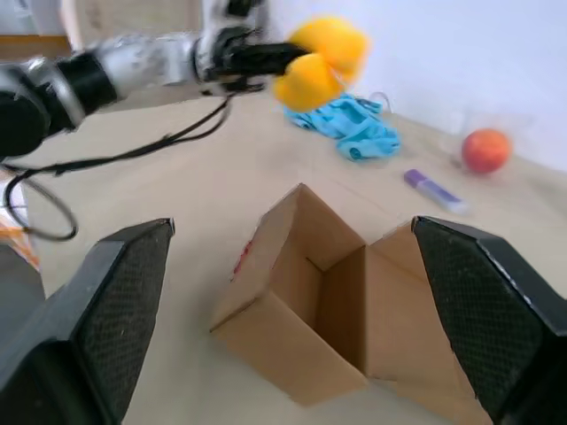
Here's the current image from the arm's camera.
<question>What is the depth separation between the point at (510, 267) and the point at (325, 235), the farther of the two?</question>
<answer>Approximately 25.8 centimeters.</answer>
<question>What's the z-distance of the point at (295, 331) from the camera?</question>
<answer>Approximately 19.9 centimeters.</answer>
<question>In three-dimensional space, how far apart are the point at (471, 202) and the point at (325, 235)?</question>
<answer>Approximately 31.3 centimeters.</answer>
<question>Is distance camera to the point at (302, 73) smaller than 20 centimeters?</question>
<answer>No.</answer>
